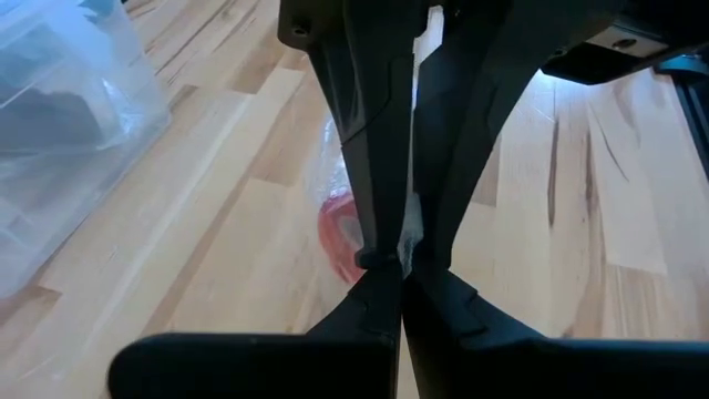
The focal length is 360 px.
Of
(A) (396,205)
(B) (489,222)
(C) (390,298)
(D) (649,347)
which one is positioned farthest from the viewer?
(B) (489,222)

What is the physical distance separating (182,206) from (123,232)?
4.9 cm

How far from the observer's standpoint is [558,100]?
1.273 ft

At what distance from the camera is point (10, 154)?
0.300 metres

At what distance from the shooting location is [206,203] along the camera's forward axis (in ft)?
1.020

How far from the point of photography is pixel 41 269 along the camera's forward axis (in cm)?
27.5

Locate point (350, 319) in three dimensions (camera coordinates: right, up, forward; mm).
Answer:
(-1, -21, 63)

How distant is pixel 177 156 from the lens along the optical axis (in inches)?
13.46

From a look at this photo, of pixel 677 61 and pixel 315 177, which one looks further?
pixel 677 61

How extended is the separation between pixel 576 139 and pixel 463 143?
0.329 metres

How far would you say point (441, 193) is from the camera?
0.094m

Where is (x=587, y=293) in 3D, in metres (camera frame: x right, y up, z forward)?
(0.172, -0.067, 0.265)

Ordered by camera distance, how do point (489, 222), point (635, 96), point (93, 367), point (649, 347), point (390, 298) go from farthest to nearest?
point (635, 96), point (489, 222), point (93, 367), point (390, 298), point (649, 347)

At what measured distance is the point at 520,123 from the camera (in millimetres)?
367

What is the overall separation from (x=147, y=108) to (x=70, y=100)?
0.251 feet

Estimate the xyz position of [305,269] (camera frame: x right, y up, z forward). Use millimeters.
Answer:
(-40, -52, 276)

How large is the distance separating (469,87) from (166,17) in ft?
1.766

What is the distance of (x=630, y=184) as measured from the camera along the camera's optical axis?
0.322 meters

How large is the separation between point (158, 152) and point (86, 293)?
0.141 metres

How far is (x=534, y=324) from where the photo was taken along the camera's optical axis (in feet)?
0.827

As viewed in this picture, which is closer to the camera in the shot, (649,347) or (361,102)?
(649,347)

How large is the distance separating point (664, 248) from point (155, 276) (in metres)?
0.402

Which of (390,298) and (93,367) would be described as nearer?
(390,298)
